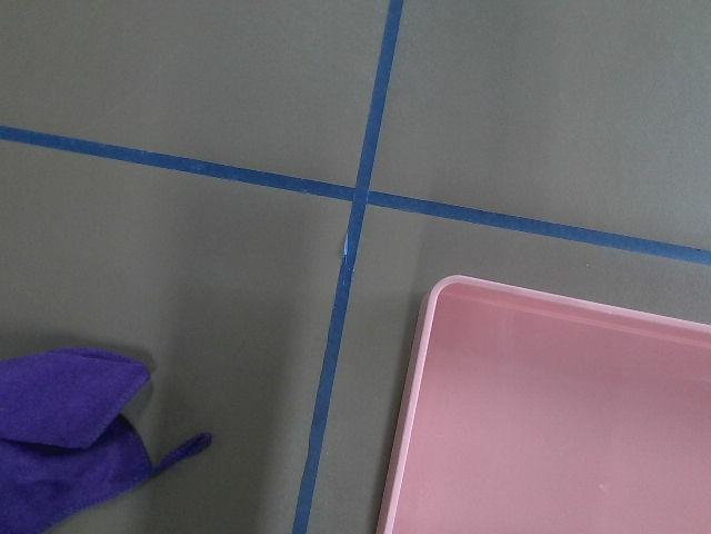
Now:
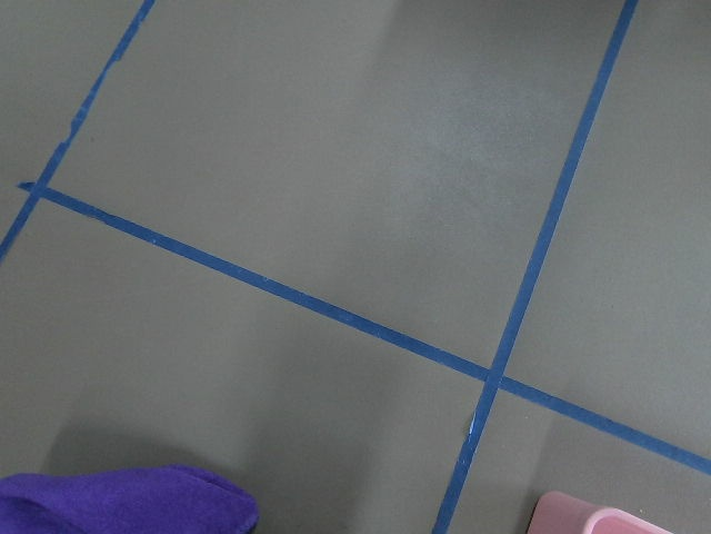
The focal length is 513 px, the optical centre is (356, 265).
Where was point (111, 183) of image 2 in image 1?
out of view
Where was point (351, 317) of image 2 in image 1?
[202, 165]
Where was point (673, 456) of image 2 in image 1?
[548, 233]
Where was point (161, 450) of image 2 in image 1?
[39, 339]
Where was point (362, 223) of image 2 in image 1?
[192, 60]
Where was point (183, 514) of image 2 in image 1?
[66, 390]
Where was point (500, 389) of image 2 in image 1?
[368, 205]
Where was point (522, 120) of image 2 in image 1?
out of view
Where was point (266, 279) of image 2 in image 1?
[102, 144]
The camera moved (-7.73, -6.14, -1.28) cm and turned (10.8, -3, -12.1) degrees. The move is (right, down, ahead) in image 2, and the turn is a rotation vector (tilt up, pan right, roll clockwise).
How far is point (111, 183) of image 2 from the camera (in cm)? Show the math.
Match in image 1: out of view, so can't triangulate
Estimated depth ≈ 42.5 cm
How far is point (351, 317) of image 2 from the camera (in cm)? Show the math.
Match in image 1: (202, 165)
Lens distortion: small
Corrected for the turn = (202, 165) rotated by (-10.8, 3, 12.1) degrees = (247, 237)
Parallax in x = 247 - 351 = -104 px
Pixels from centre = 247 - 356 = -109 px
Depth = (focal length · move right - pixels from centre · move ahead) / parallax = (513 · (-7.73) - (-109) · (-1.28)) / (-104) = (-3965.49 - 139.52) / (-104) = -4105.01 / (-104) = 39.5 cm
